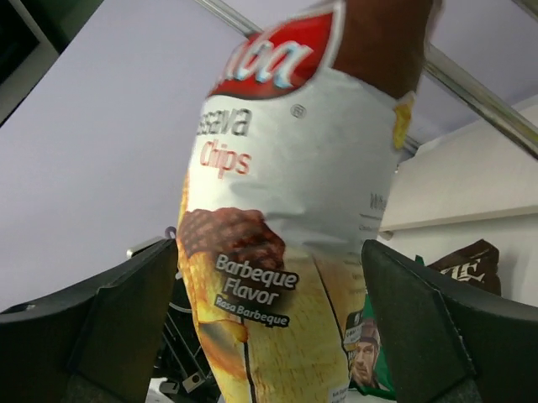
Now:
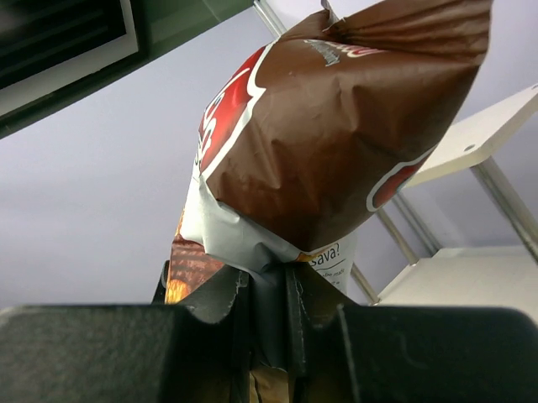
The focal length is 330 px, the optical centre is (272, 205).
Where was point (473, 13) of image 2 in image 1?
moved
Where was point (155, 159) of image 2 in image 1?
[102, 162]
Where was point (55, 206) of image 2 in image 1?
[22, 244]
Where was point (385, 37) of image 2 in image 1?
out of view
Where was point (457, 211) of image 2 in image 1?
[423, 102]
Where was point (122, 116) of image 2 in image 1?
[50, 130]
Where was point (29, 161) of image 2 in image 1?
out of view
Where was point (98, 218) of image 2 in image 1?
[70, 240]
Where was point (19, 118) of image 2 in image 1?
out of view
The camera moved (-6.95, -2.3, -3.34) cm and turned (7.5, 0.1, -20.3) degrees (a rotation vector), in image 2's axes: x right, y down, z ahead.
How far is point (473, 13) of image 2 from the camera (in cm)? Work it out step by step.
In image 1: it moved, so can't triangulate
Estimated depth ≈ 7.1 cm
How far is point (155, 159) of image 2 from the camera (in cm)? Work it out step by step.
In image 1: (102, 162)
Lens distortion: small
Without the rotation = (102, 162) rotated by (-7.5, -0.1, 20.3) degrees = (122, 149)
Shift in x = 122 − 155 = -33 px
Pixels from centre = 122 − 272 = -150 px
Depth = (focal length × move right − pixels from centre × move ahead) ÷ shift = (330 × (-6.95) − (-150) × (-3.34)) ÷ (-33) = (-2293.5 − 501) ÷ (-33) = -2794.5 ÷ (-33) = 84.7 cm
